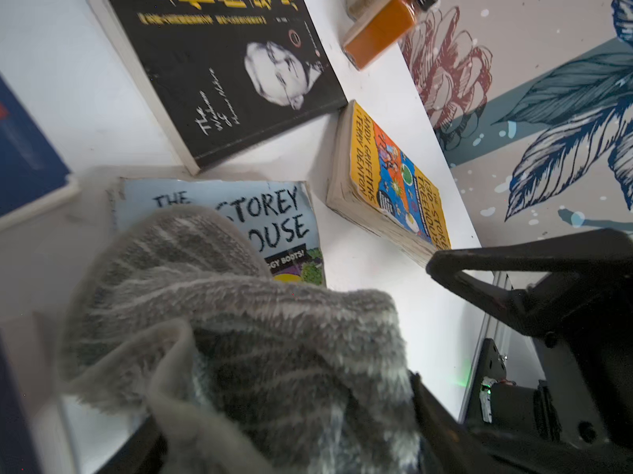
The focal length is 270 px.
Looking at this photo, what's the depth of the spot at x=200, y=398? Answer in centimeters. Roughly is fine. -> around 8cm
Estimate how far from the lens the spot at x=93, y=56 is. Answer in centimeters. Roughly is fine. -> around 15cm
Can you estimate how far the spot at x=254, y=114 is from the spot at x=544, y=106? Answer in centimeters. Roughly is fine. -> around 52cm
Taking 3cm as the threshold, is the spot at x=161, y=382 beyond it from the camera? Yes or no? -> yes
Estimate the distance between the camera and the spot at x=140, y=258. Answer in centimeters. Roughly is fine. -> around 12cm
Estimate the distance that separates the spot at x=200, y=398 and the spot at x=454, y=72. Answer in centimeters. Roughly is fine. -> around 63cm
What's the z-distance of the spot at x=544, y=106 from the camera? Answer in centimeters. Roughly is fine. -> around 47cm
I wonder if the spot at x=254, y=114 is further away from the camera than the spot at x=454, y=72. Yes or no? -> no
